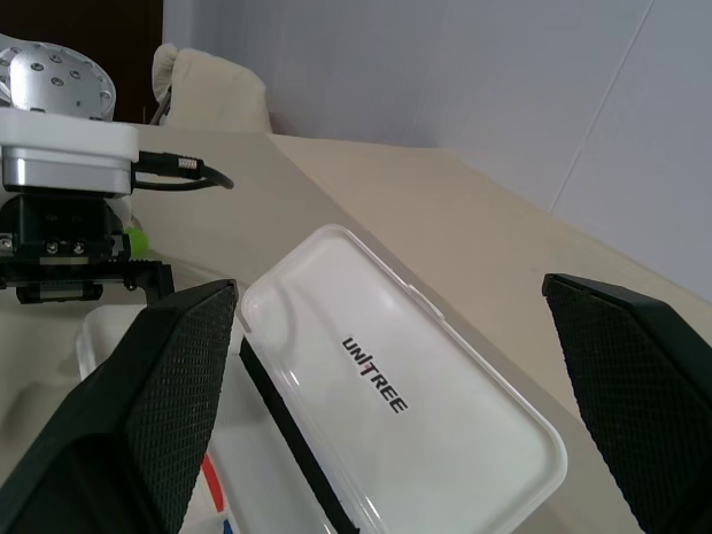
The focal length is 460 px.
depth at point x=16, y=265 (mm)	202
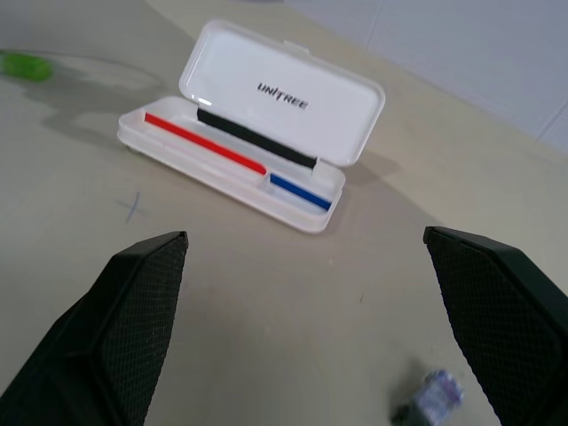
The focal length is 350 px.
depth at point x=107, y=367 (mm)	57
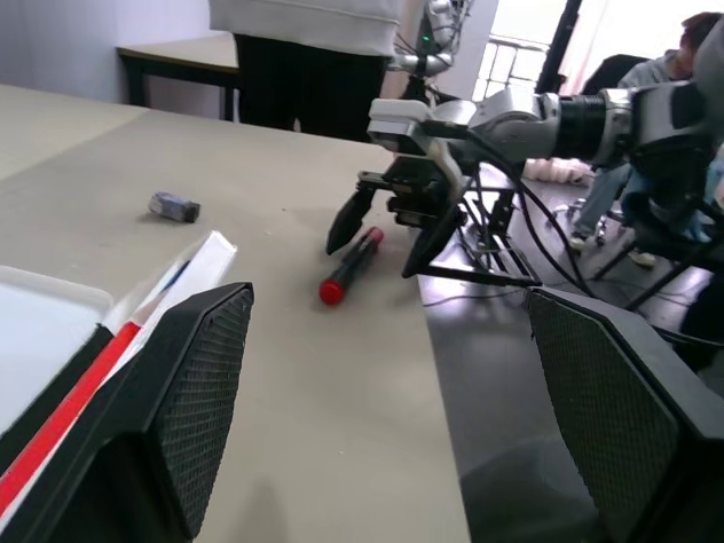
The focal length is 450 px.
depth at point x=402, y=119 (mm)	357
